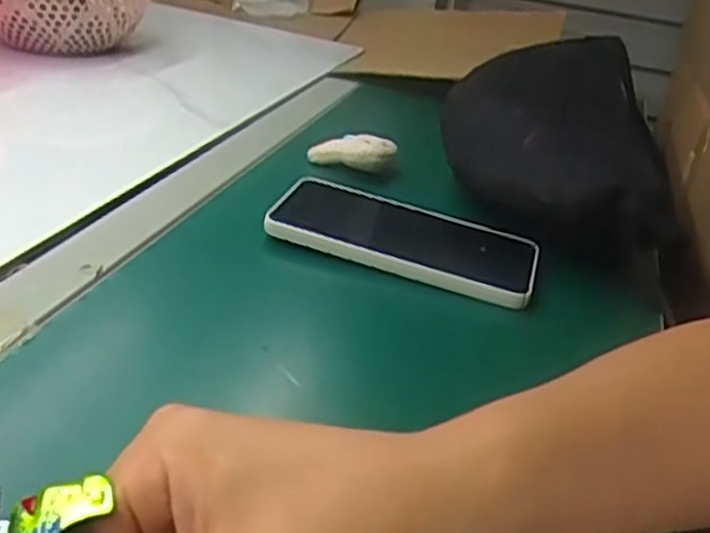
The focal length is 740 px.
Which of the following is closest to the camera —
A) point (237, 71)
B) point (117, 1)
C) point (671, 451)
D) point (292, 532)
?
point (292, 532)

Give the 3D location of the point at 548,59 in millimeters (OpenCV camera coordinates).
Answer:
(175, -188, 674)

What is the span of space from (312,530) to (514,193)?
1.144 ft

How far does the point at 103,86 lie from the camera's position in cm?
75.8

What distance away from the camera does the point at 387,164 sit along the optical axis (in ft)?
1.862

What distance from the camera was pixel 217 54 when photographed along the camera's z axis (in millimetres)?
1145

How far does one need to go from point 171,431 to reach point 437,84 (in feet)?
2.084

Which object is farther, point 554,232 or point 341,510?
point 554,232

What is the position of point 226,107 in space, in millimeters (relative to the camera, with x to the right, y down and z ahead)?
(-225, -277, 1300)

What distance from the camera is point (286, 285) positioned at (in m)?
0.448

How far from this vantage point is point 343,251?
1.467ft

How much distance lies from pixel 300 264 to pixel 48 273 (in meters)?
0.142

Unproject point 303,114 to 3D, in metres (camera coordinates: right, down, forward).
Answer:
(-0.054, -0.159, 0.779)

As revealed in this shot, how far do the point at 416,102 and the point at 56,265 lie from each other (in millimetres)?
491

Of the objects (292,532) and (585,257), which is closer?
(292,532)

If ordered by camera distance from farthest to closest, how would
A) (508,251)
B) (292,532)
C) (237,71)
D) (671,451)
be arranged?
(237,71) → (508,251) → (671,451) → (292,532)

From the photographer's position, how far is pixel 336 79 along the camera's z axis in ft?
2.590

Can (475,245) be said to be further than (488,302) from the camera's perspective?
Yes

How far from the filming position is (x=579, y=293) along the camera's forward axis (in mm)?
459

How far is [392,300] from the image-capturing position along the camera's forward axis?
442 mm

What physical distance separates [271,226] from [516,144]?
6.62 inches

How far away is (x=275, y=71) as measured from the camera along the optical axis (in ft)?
3.653
